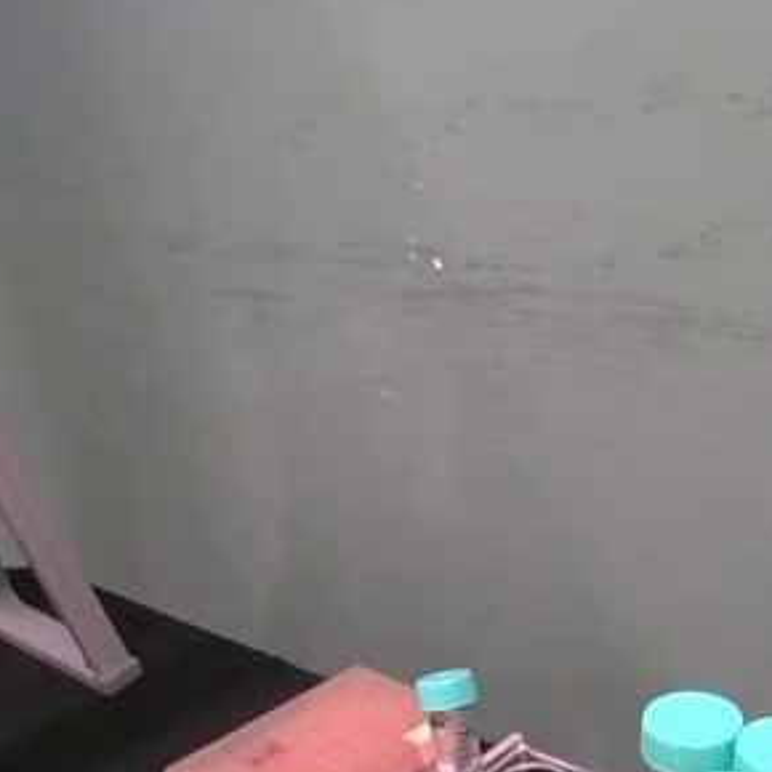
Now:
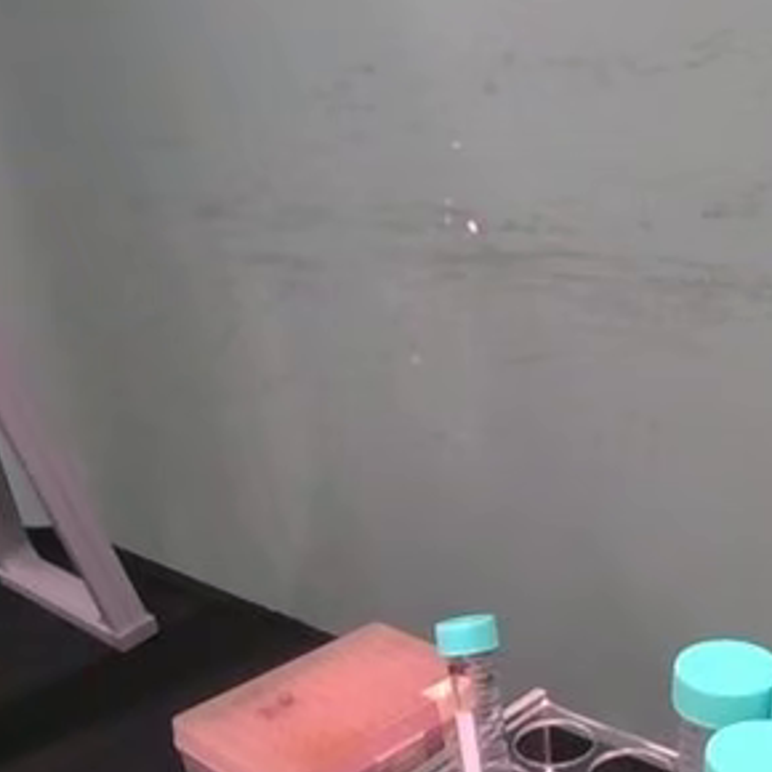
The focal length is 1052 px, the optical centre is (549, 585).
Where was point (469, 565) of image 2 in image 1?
[444, 591]
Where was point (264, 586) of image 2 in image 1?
[241, 613]
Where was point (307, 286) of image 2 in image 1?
[276, 320]
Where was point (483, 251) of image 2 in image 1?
[449, 287]
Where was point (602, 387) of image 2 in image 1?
[569, 418]
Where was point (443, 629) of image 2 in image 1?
[423, 685]
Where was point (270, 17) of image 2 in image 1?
[232, 60]
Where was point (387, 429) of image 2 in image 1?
[359, 460]
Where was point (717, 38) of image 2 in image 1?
[670, 86]
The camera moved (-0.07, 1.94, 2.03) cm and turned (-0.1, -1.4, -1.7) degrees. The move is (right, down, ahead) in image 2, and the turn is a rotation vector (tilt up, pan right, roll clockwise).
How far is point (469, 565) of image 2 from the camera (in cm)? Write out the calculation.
In image 1: (444, 591)
Lens distortion: small
With the camera's turn undone = (444, 591) rotated by (0.1, 1.4, 1.7) degrees = (470, 586)
Shift in y = 586 - 565 = 21 px
Pixels from centre = 586 - 585 = 1 px
Depth = (focal length × move down - pixels from centre × move ahead) / shift = (1052 × 1.94 - 1 × 2.03) / 21 = (2040.88 - 2.03) / 21 = 2038.85 / 21 = 97.1 cm
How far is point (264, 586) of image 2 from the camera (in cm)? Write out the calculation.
In image 1: (241, 613)
Lens distortion: small
With the camera's turn undone = (241, 613) rotated by (0.1, 1.4, 1.7) degrees = (268, 602)
Shift in y = 602 - 586 = 16 px
Pixels from centre = 602 - 585 = 17 px
Depth = (focal length × move down - pixels from centre × move ahead) / shift = (1052 × 1.94 - 17 × 2.03) / 16 = (2040.88 - 34.51) / 16 = 2006.37 / 16 = 125.4 cm
